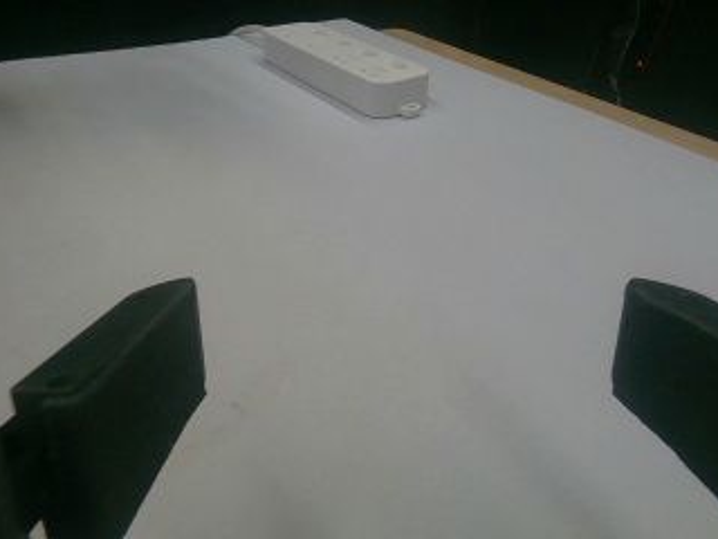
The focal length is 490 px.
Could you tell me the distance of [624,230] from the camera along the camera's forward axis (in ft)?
1.00

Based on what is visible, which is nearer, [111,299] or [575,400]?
[575,400]

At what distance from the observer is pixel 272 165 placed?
0.34 meters

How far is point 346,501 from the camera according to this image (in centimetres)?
16.5

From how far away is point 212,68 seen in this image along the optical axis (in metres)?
0.49

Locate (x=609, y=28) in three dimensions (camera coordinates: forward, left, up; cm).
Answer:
(170.7, -87.8, 84.7)

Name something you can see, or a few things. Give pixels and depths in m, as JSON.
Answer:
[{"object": "strip", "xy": [346, 66], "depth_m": 0.423}]

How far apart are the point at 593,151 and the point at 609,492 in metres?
0.30

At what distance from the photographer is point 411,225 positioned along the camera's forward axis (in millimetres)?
297

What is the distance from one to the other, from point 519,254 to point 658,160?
19.0 centimetres

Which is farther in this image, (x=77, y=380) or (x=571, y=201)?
(x=571, y=201)

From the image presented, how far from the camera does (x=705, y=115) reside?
1.53 metres

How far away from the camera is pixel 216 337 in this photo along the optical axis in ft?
0.72

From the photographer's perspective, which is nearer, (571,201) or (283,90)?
(571,201)

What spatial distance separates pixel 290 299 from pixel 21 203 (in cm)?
18.4

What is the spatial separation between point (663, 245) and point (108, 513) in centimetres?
31.8

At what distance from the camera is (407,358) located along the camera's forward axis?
8.51 inches

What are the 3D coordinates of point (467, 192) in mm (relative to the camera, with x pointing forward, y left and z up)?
(332, -74, 53)
